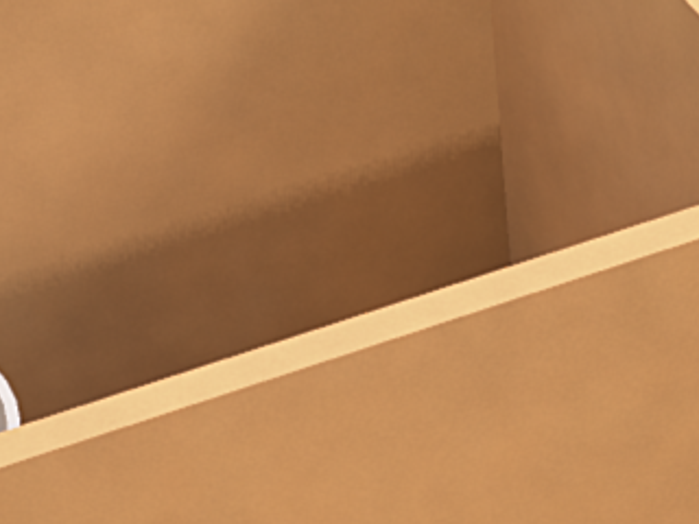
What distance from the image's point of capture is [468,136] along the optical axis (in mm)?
663

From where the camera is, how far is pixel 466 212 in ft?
2.227

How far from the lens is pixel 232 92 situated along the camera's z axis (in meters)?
0.626

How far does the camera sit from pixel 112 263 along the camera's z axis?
644mm

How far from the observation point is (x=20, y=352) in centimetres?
65.1

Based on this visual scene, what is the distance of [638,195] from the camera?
0.573 metres
